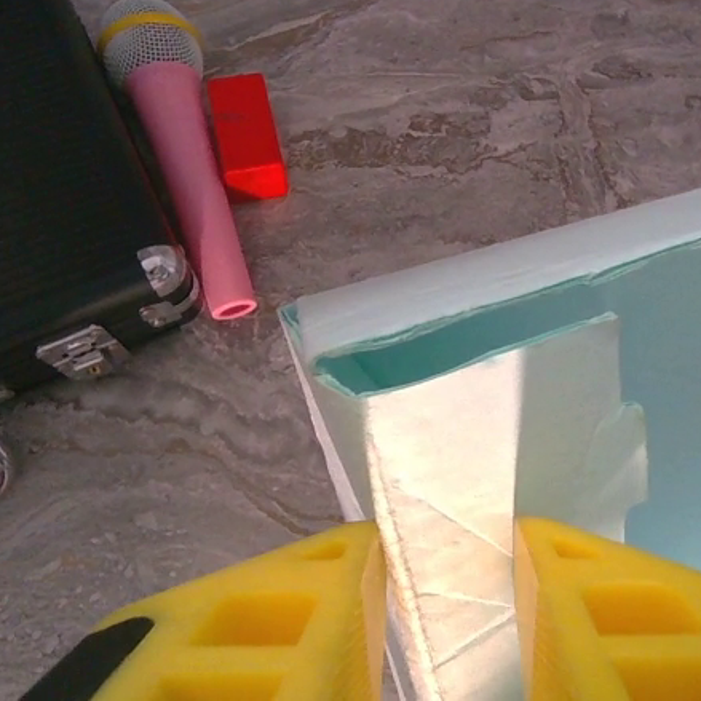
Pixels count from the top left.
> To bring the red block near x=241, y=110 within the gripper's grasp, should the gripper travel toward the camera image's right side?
No.
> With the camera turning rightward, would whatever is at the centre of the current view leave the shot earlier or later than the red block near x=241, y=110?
Later.
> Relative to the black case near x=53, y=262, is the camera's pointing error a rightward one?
Yes.
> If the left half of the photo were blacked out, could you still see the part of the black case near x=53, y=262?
No.
